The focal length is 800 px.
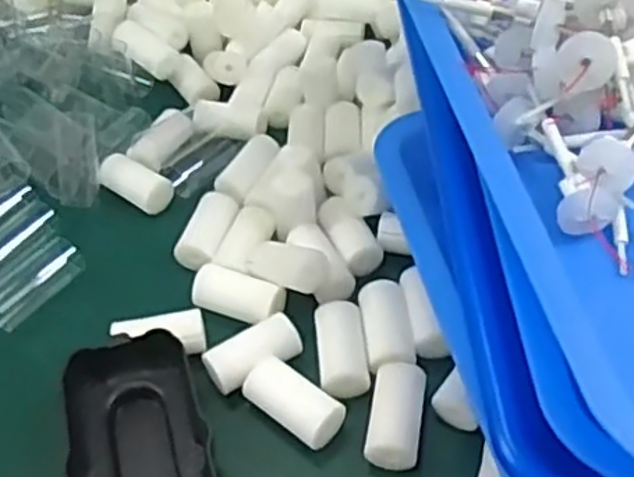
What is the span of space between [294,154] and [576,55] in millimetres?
148

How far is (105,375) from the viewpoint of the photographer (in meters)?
0.340

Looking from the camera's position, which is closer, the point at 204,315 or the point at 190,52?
the point at 204,315

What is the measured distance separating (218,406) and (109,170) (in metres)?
0.163

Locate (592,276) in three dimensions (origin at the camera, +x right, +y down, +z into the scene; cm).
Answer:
(9.9, 1.4, 28.9)

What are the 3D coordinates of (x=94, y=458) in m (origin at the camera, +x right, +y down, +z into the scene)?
(-0.089, 0.087, 0.314)

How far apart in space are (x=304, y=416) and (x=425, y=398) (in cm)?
5.1

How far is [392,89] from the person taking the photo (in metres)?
0.433

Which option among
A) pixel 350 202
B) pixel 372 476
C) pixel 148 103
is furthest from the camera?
pixel 148 103

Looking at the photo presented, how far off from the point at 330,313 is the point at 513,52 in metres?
0.136

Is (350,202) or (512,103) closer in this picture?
(512,103)

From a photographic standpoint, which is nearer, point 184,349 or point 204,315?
point 184,349

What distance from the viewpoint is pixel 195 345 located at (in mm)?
344

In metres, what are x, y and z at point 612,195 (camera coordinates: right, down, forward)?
(0.107, -0.015, 0.292)

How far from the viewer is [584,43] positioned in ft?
0.986

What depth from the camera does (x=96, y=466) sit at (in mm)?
313

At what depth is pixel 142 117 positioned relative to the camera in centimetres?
48.1

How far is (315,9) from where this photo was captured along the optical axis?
530mm

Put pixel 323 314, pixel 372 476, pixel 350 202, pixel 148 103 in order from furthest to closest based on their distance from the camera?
1. pixel 148 103
2. pixel 350 202
3. pixel 323 314
4. pixel 372 476

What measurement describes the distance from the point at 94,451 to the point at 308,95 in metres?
0.246

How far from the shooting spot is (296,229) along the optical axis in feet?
1.283

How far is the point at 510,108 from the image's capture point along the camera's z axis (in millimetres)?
319

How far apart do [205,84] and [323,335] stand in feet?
0.700
